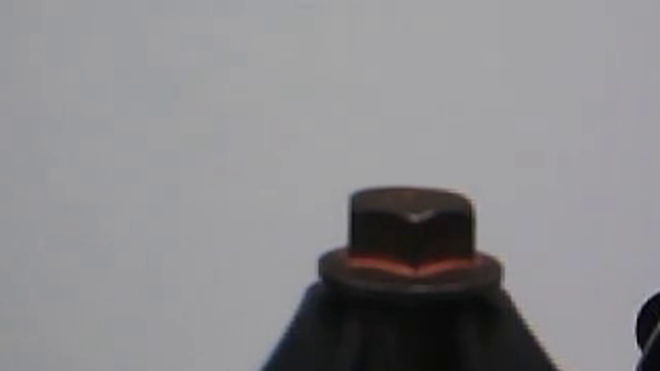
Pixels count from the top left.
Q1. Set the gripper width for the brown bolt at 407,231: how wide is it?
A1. 14 mm

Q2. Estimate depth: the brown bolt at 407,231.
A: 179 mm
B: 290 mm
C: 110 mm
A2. C: 110 mm

